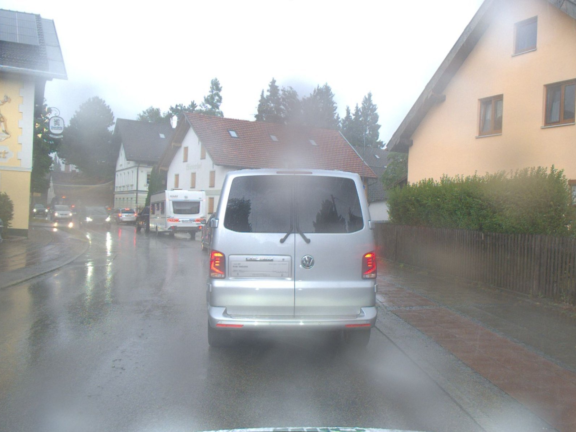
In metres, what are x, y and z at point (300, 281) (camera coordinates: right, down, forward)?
(0.13, 0.63, 5.88)

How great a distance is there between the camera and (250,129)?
51.7 meters

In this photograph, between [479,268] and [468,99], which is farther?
[468,99]

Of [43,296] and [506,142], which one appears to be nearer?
[43,296]

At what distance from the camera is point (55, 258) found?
1871cm

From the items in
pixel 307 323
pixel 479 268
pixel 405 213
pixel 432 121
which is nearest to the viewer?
pixel 307 323

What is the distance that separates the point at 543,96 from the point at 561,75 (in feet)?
2.54

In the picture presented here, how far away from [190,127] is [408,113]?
33089 millimetres

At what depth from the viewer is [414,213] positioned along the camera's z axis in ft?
50.9

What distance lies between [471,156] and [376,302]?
14.6m

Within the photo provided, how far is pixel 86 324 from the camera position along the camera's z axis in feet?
26.2

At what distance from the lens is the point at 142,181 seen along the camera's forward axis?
69.0 m

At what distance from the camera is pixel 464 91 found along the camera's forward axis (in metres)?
19.7

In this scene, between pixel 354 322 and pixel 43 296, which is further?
pixel 43 296

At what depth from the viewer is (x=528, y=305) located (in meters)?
9.07

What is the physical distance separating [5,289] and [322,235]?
28.2 feet

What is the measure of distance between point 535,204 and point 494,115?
9.31 metres

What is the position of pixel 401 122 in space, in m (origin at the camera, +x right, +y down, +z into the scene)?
(4.23, -3.31, 21.53)

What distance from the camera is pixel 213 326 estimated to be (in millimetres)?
5731

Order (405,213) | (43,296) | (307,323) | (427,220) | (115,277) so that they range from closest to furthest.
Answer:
(307,323)
(43,296)
(115,277)
(427,220)
(405,213)

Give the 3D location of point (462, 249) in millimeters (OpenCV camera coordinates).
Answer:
(3817, 698, 12696)

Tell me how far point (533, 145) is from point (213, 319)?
14.2 metres

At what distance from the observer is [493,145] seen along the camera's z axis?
1853 centimetres
